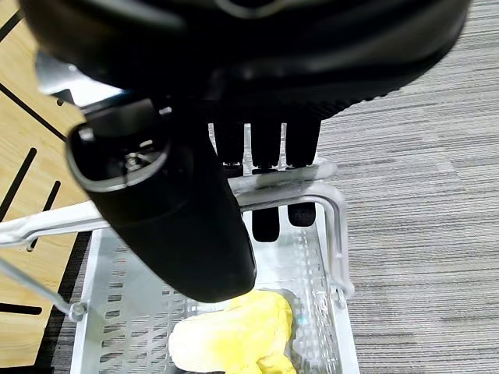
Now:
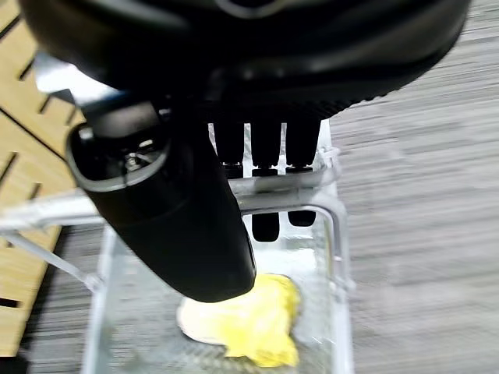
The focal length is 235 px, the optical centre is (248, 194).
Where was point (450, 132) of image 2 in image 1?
out of view
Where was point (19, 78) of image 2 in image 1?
hidden
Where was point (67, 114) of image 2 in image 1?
hidden
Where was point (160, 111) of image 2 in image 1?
on the gripper
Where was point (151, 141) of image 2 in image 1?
on the gripper
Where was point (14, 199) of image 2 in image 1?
[34, 199]
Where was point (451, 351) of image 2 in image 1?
out of view
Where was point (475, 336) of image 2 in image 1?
out of view
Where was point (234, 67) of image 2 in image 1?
on the gripper
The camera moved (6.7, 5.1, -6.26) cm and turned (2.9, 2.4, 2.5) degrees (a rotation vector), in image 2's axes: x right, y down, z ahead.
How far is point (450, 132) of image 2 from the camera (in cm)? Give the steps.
In image 1: out of view, so can't triangulate
Estimated depth: about 76.5 cm
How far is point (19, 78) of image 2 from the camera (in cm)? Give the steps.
In image 1: hidden, so can't triangulate
Estimated depth: about 69.5 cm
